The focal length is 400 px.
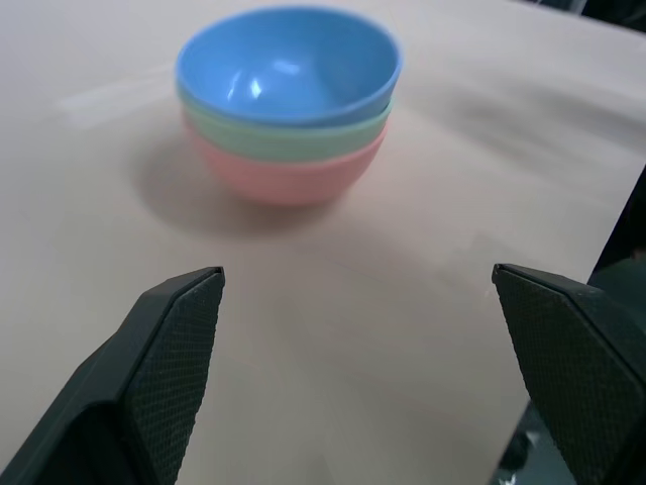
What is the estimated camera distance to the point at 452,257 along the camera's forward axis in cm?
24.3

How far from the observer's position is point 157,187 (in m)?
0.27

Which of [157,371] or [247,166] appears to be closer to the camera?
[157,371]

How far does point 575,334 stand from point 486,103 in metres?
0.36

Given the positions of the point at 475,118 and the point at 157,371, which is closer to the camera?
the point at 157,371

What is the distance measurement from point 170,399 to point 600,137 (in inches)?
16.22

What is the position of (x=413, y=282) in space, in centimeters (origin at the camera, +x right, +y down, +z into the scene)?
(5.2, 2.2, 22.8)

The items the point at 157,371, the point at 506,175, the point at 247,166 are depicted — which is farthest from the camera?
the point at 506,175

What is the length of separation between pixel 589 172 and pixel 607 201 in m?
0.04

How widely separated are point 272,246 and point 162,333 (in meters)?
0.17

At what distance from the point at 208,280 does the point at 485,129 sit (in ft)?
1.07

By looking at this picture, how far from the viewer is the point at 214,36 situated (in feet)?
0.85

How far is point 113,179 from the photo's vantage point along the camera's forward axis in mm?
272

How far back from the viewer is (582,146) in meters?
0.34

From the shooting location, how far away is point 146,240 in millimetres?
236

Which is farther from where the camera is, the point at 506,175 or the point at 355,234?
the point at 506,175

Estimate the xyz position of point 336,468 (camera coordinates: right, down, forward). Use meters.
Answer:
(0.006, 0.091, 0.159)

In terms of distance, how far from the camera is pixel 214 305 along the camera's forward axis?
0.313ft

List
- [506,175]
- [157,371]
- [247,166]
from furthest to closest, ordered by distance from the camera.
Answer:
[506,175] → [247,166] → [157,371]

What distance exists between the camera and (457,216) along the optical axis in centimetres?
26.8

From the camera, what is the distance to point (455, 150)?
322 mm

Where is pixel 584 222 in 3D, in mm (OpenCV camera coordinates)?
(182, -15, 273)

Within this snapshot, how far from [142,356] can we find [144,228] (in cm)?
20.0
